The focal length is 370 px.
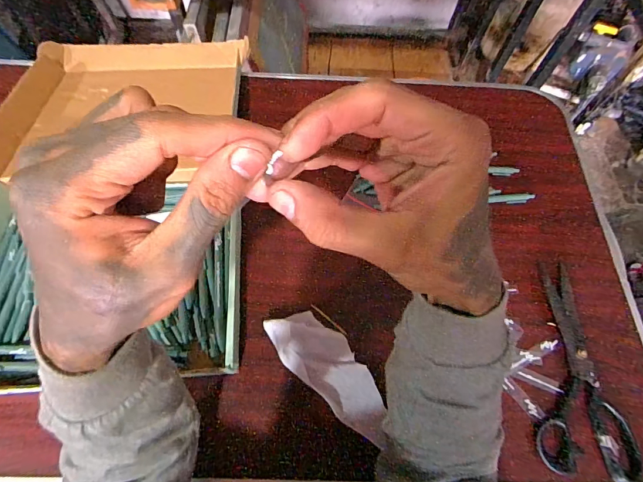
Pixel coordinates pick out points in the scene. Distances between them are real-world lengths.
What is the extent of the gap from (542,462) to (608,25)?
4.013 ft

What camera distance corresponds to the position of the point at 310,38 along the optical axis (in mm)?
1440

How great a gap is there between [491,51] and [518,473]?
1259mm

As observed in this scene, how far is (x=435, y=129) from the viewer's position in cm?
15.5

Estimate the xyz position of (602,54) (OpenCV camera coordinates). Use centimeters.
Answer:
(84.9, -56.5, 111.3)

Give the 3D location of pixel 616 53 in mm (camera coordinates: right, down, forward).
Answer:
(857, -545, 1068)

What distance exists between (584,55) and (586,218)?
94.7cm

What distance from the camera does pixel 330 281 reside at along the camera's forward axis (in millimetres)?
485

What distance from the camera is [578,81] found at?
121.7 centimetres

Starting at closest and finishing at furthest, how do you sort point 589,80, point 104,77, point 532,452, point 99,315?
1. point 99,315
2. point 532,452
3. point 104,77
4. point 589,80

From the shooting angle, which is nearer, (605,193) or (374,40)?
(605,193)

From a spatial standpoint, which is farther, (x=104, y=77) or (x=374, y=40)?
(x=374, y=40)

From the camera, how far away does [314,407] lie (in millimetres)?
425

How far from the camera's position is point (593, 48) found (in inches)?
44.49

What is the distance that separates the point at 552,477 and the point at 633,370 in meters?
0.16

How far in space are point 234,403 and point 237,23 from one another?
2.361ft

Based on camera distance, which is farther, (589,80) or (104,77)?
(589,80)

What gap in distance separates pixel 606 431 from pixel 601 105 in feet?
2.12

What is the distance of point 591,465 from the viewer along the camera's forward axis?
41.0 cm

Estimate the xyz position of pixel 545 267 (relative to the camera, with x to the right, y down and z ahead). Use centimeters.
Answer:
(29.9, 3.5, 49.8)

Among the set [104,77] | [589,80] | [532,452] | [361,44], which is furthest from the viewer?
[361,44]

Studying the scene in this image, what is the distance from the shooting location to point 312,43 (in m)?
1.44

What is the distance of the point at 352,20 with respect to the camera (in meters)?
1.44
